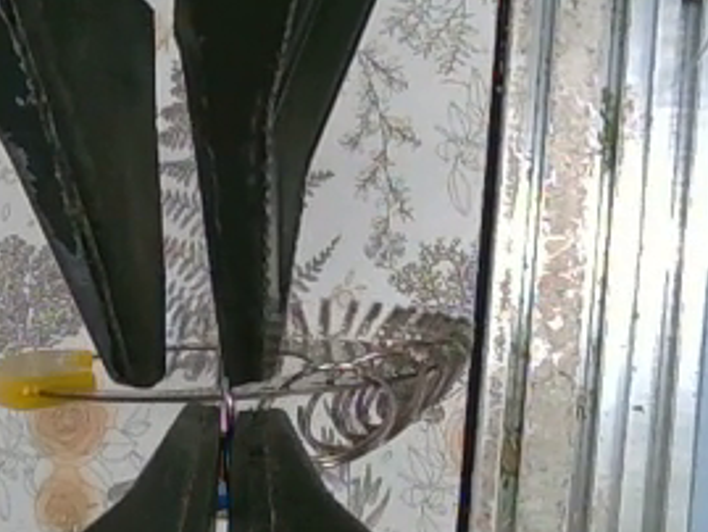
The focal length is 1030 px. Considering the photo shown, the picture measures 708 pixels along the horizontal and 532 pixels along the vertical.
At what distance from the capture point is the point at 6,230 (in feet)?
1.546

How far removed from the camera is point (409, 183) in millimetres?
457

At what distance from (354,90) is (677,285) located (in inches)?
6.36

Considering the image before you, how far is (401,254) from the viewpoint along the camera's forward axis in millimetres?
456

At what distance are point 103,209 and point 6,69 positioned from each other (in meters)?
0.022

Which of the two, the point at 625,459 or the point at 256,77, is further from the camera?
the point at 625,459

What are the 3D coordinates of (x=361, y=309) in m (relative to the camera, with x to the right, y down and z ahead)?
(0.003, 0.019, 0.456)

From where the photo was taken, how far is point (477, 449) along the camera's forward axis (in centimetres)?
45.0

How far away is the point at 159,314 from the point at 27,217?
354mm

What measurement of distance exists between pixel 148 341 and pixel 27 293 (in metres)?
0.354

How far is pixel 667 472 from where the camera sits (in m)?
0.442

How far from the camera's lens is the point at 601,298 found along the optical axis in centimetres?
44.8

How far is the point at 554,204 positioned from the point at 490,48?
73mm

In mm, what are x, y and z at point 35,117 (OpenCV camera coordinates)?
(-35, -16, 111)

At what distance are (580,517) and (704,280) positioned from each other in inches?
4.43

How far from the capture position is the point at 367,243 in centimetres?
45.7

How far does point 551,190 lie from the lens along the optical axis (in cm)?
45.2

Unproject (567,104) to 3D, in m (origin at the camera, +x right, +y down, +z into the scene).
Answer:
(0.090, -0.069, 0.454)

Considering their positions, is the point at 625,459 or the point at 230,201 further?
the point at 625,459

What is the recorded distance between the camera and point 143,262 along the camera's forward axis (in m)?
0.136
